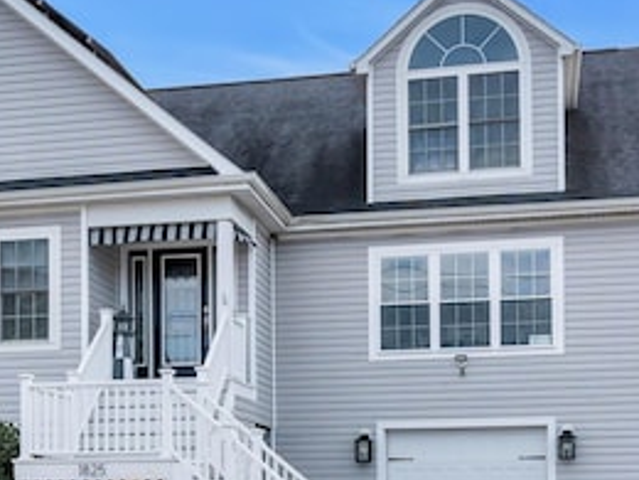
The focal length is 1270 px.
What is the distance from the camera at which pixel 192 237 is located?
53.8ft

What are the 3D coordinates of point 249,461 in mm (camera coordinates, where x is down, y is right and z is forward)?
(2402, -764, 13813)

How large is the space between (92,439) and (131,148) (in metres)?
4.27

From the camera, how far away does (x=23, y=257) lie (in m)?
16.8

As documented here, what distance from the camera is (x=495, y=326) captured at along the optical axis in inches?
702

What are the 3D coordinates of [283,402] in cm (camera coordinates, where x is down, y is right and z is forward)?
(233, -52, 1833)

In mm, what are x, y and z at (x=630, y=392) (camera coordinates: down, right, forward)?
(2038, 4136, 17446)

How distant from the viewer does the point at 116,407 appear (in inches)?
561

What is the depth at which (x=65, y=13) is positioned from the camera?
18638 millimetres

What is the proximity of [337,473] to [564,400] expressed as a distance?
3297mm

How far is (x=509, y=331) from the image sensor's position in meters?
17.8

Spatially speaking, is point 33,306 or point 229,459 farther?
point 33,306

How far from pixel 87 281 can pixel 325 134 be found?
537cm

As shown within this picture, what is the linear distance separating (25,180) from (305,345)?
15.2ft

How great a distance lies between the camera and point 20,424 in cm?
1476

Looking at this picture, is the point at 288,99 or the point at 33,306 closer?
the point at 33,306

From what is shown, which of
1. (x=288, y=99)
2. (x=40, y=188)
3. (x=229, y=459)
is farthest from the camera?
(x=288, y=99)

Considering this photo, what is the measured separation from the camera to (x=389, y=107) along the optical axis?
60.3 feet

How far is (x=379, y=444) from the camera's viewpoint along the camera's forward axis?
59.2 feet

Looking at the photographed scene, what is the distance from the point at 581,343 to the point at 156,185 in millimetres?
6171

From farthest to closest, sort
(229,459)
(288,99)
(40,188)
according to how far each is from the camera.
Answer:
(288,99)
(40,188)
(229,459)

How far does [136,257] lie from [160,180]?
6.35 feet

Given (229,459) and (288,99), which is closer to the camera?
(229,459)
